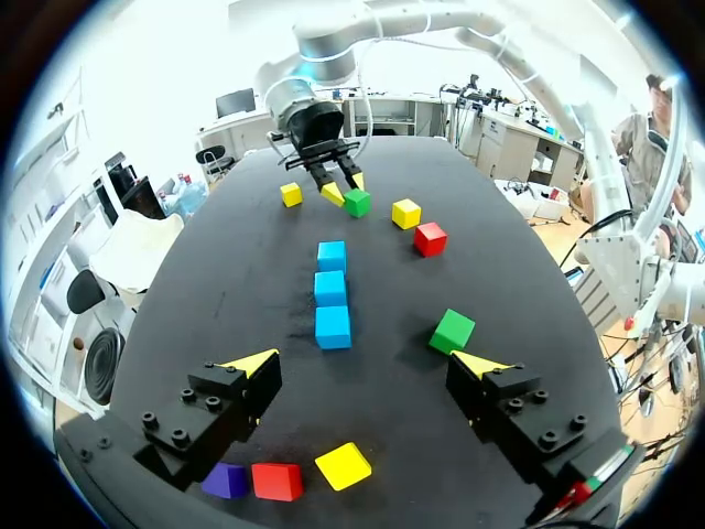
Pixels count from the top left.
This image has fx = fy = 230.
Q1. From where the camera stands, is point [480, 111] or the yellow cube @ [344, 466] closer? Answer in JSON.
A1. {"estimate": "yellow cube @ [344, 466]"}

Q2. I need to know which of point [197, 277] and point [480, 181] is farther from the camera. Answer in JSON.
A2. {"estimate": "point [480, 181]"}

Q3. Which is the far one, point [179, 213] or point [357, 126]? Answer in JSON.
A3. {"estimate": "point [357, 126]"}

Q4. Give the depth of point [290, 165] relative to the camera. Give it in centimetres. Round it. Answer in JSON.
A4. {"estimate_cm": 33}

Q5. Can you estimate how far point [290, 165] is from point [197, 277]? Give it in centimetres. Round it. Answer in JSON.
A5. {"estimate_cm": 23}

Q6. Can you tell how far point [313, 125] is from the camera? Give it in centimetres. Round it. Answer in JSON.
A6. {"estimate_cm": 29}

